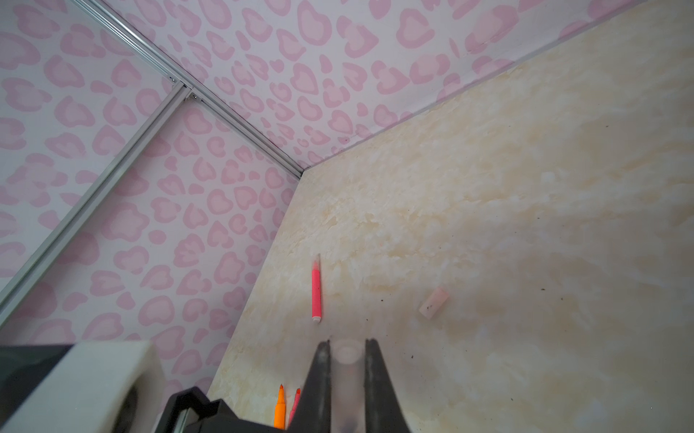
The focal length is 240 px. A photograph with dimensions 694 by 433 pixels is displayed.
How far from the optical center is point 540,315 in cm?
21.8

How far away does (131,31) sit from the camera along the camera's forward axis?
594 mm

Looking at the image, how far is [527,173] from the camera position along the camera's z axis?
286 millimetres

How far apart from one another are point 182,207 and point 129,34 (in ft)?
1.35

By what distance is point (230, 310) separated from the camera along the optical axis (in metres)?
0.71

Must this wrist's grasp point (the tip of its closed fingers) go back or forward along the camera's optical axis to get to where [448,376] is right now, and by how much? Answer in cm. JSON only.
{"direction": "forward", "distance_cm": 15.1}

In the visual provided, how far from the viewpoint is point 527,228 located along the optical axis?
259 mm

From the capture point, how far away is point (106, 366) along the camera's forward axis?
2.70 inches

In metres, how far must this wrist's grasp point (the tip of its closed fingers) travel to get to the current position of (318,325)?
0.34

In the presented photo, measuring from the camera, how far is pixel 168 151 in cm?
64.9

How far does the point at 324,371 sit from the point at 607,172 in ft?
1.03

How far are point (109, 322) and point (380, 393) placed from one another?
2.427 feet

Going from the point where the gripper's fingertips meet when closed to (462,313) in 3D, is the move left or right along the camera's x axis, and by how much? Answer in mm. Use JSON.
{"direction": "right", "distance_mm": 129}

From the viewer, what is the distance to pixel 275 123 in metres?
0.73

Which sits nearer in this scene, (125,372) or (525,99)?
(125,372)

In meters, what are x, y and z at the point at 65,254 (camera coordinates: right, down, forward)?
(-0.588, 0.074, 0.510)

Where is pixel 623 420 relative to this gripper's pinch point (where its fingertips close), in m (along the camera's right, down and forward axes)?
(0.188, 0.077, 0.068)

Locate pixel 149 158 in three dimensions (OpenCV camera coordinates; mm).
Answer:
(-501, -141, 620)

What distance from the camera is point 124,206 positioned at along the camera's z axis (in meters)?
0.58

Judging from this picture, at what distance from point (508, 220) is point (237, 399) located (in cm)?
55.1

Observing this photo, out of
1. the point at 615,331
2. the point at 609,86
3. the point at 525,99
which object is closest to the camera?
the point at 615,331

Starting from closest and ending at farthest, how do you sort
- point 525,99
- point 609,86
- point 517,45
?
point 609,86 → point 525,99 → point 517,45

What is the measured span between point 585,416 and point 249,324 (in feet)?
1.92

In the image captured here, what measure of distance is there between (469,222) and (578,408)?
0.18m

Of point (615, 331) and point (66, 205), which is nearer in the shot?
point (615, 331)

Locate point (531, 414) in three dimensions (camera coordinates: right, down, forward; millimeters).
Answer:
(149, 147, 193)

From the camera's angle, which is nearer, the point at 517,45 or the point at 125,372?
the point at 125,372
